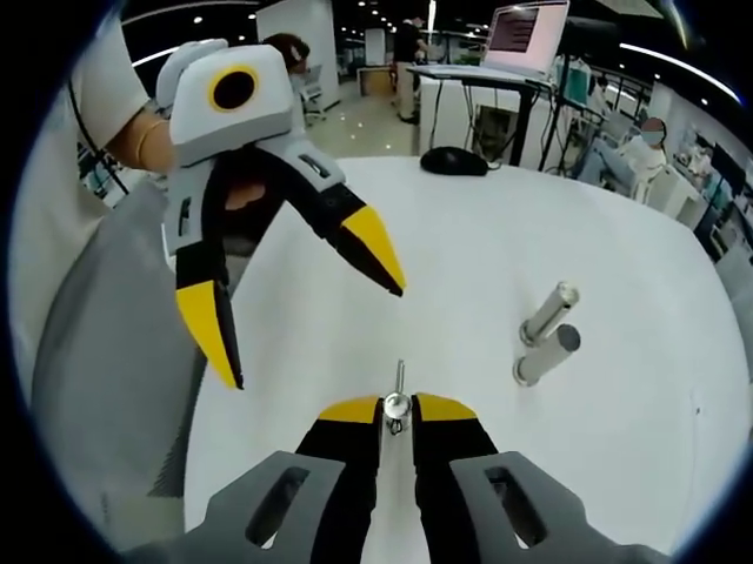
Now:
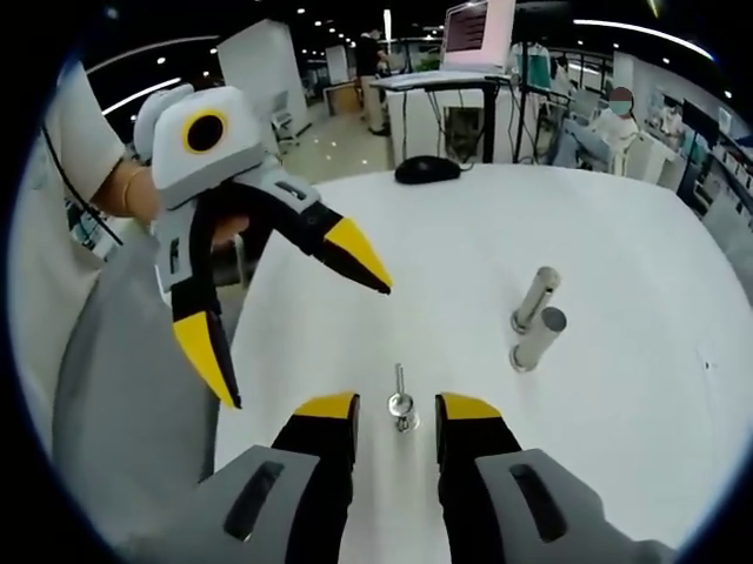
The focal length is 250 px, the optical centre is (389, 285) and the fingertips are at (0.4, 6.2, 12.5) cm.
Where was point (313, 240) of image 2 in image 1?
[329, 223]
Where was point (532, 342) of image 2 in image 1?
[540, 356]
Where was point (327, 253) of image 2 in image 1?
[342, 240]
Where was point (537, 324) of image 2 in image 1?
[551, 340]
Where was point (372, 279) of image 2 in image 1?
[385, 277]
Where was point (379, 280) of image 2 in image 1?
[392, 279]
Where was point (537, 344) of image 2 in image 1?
[545, 360]
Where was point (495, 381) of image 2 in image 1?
[494, 390]
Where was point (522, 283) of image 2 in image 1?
[538, 293]
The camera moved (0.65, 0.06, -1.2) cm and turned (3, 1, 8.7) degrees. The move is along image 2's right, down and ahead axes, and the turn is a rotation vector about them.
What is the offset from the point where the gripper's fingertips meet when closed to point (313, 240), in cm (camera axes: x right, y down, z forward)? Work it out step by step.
In image 1: (329, 223)
Lens distortion: small
Corrected for the turn = (329, 223) rotated by (-3, -1, -8.7) degrees = (317, 246)
Parallax in y = 246 - 240 = 6 px, too small to triangulate
Depth ≈ 13.4 cm
Right of the camera ≈ -4.3 cm
Down from the camera ≈ -2.5 cm
Offset = (right, down, depth) - fingertips = (-4.3, -2.5, 13.4) - (0.4, 6.2, 12.5) = (-4.7, -8.7, 0.9) cm
If I closed now, would that point be between the fingertips? no
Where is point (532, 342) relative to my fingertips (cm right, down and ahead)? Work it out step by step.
In image 1: (540, 356)
Lens distortion: too large to triangulate
Depth ≈ 14.8 cm
Right of the camera ≈ 9.8 cm
Down from the camera ≈ 3.9 cm
Offset = (right, down, depth) - fingertips = (9.8, 3.9, 14.8) - (0.4, 6.2, 12.5) = (9.4, -2.3, 2.3) cm
If I closed now, would that point be between the fingertips? no
